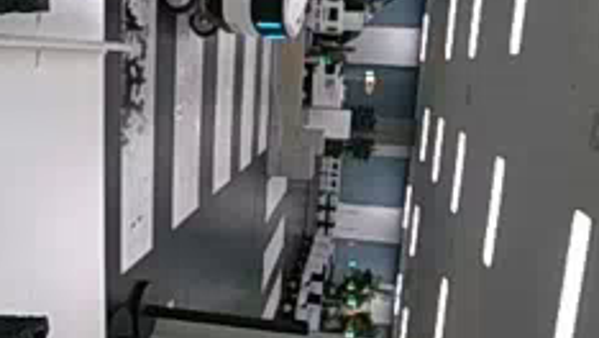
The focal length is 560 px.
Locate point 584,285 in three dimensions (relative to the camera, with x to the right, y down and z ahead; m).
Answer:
(1.944, 0.800, 3.976)

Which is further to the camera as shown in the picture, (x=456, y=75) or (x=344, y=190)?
(x=344, y=190)

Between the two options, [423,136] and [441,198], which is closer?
[441,198]

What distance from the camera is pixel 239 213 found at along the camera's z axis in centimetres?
538.5

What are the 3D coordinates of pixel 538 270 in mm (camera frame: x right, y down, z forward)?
(2017, 860, 4899)

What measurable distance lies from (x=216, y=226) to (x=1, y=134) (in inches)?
159.98

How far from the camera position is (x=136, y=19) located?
2534 mm

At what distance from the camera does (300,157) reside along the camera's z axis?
7021mm

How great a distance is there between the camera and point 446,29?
11.02m

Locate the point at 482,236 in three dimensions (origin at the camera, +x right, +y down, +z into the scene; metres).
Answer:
(2.178, 0.816, 6.882)

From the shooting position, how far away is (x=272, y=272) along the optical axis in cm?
823.1

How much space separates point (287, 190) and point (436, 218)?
2818 mm

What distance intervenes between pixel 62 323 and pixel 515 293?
17.923 ft

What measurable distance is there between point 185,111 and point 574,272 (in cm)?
295.7

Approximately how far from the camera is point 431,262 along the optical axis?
1018.5cm

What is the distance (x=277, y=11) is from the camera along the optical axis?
279.6 centimetres

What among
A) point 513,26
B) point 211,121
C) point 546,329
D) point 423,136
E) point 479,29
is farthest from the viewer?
point 423,136

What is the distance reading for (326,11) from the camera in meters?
9.09

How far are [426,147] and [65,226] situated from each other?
36.966 feet

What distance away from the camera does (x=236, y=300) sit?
18.371 ft

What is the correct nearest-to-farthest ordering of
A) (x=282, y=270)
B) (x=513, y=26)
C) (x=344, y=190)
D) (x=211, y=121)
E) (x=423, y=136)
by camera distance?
(x=211, y=121), (x=513, y=26), (x=282, y=270), (x=423, y=136), (x=344, y=190)

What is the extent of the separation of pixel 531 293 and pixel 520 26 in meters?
2.82

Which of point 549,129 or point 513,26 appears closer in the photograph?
point 549,129
